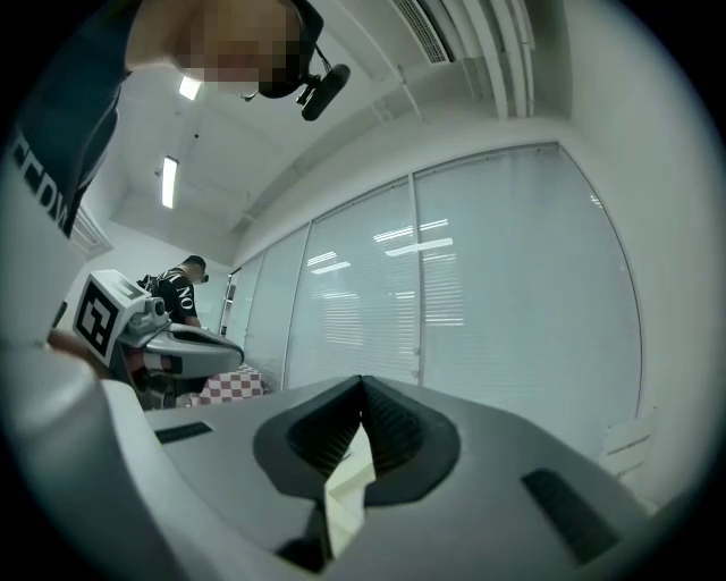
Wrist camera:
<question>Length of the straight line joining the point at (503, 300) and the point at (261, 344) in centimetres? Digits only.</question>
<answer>203</answer>
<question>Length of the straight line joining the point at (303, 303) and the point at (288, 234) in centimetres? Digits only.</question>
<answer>105</answer>
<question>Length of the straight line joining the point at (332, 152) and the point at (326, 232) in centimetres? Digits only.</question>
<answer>152</answer>
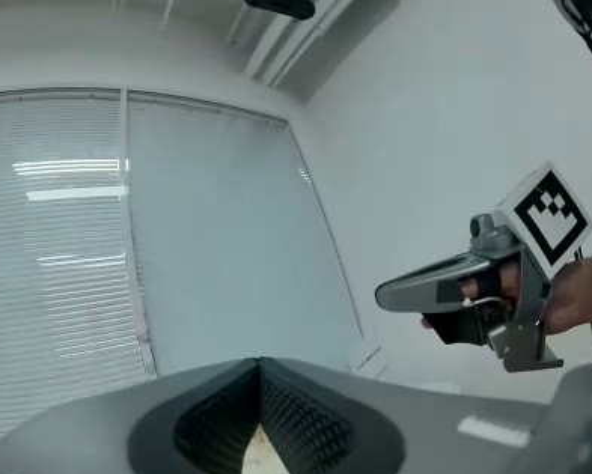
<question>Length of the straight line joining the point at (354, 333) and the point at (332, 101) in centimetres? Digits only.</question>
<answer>173</answer>
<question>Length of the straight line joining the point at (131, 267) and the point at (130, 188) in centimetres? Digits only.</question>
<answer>34</answer>
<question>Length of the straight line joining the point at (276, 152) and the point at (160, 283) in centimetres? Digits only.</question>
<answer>107</answer>
